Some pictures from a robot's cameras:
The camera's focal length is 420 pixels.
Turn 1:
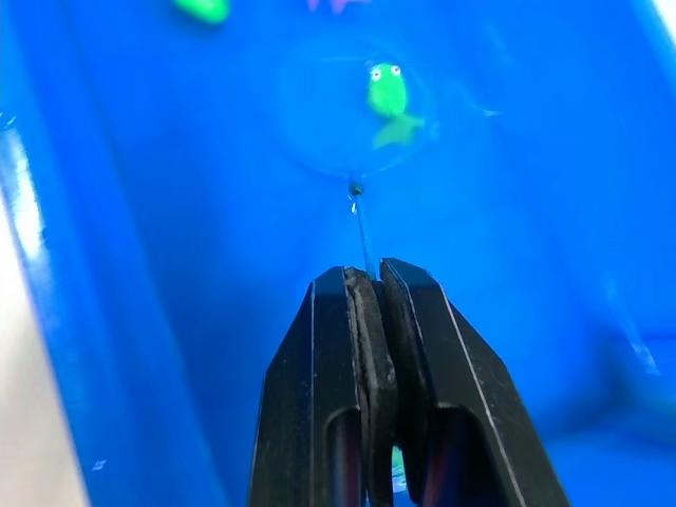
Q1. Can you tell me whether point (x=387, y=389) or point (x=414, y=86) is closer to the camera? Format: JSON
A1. {"result": "point (x=387, y=389)"}

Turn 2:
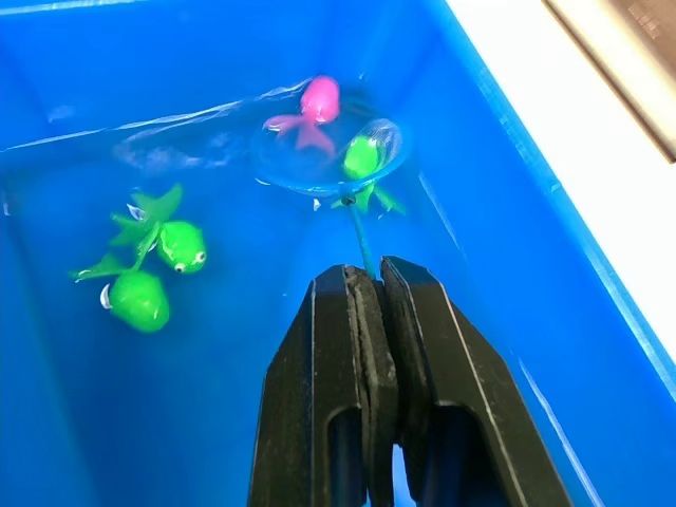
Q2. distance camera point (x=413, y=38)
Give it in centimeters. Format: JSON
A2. {"result_cm": 17.6}

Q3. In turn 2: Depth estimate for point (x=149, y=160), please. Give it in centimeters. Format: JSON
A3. {"result_cm": 17.4}

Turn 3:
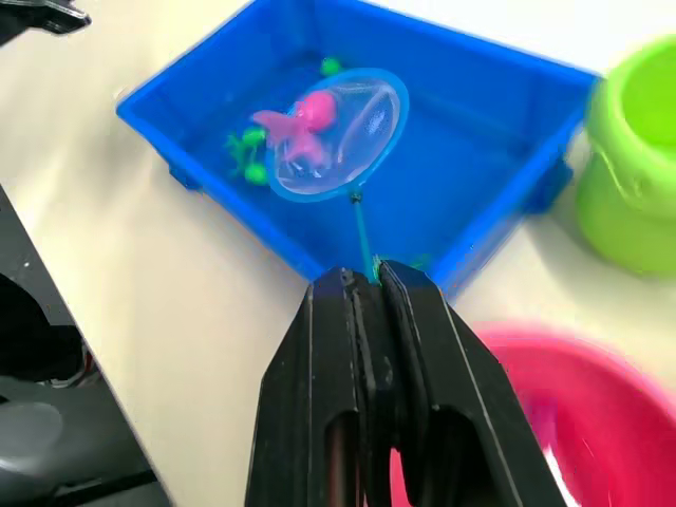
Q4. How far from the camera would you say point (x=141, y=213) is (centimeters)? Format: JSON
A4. {"result_cm": 36.1}

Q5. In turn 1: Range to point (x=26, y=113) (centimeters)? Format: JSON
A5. {"result_cm": 9.0}

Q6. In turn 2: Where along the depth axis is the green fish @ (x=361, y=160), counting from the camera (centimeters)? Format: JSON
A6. {"result_cm": 18.0}

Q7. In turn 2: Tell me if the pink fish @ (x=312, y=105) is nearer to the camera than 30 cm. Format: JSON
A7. {"result": true}

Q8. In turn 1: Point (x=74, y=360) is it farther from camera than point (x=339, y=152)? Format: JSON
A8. {"result": false}

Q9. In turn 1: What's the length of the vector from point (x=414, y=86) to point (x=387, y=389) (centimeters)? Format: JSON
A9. {"result_cm": 15.5}

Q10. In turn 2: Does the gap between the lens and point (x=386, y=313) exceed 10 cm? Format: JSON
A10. {"result": false}

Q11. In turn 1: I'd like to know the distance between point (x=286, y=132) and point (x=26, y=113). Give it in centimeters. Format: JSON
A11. {"result_cm": 9.1}

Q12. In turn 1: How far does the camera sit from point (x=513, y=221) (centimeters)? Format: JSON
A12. {"result_cm": 17.8}

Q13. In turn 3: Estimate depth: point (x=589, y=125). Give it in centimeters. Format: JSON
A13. {"result_cm": 19.3}

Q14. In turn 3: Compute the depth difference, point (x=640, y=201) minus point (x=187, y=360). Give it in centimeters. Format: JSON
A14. {"result_cm": -10.7}

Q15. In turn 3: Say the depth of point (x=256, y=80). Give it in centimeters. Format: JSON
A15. {"result_cm": 37.7}

